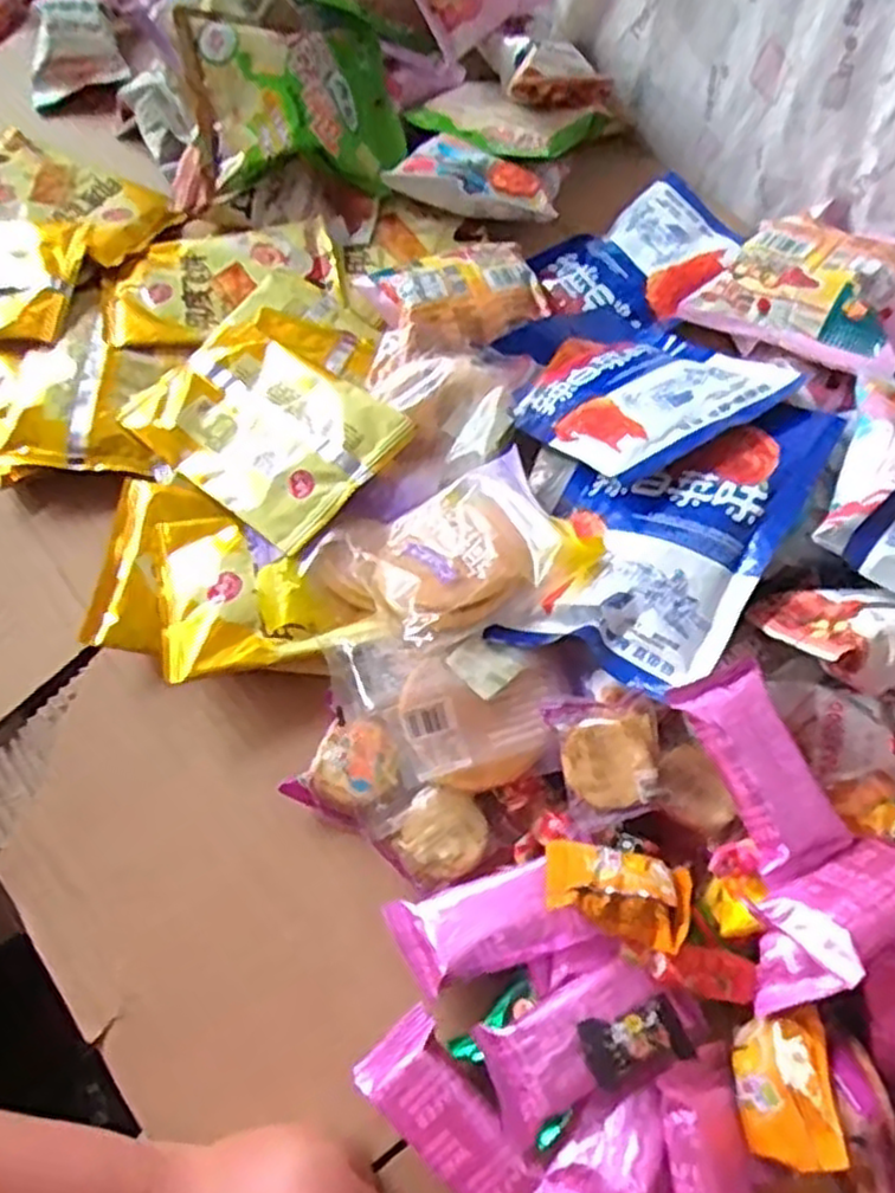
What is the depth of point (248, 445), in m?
0.480
